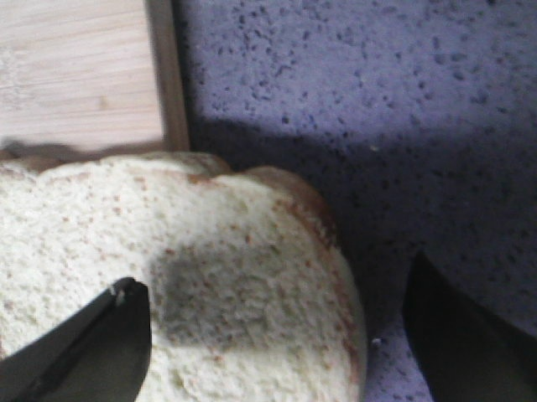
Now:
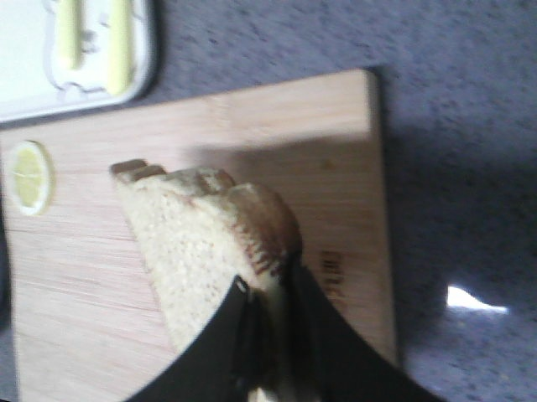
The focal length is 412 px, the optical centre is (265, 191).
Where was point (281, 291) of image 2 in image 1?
on the gripper
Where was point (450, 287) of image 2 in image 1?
hidden
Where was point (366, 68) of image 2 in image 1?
out of view
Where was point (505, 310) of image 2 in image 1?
hidden
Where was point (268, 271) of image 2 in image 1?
moved
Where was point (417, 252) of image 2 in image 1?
hidden
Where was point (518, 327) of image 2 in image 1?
hidden
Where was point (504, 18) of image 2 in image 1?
out of view
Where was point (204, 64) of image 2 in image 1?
out of view
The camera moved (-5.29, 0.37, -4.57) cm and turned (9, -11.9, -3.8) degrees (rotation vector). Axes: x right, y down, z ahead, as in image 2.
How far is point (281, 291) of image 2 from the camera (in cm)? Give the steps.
Match in image 1: it moves with the camera, so can't triangulate
Estimated depth ≈ 9.9 cm
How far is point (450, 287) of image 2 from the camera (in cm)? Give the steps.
Match in image 1: hidden, so can't triangulate
Estimated depth ≈ 19.1 cm
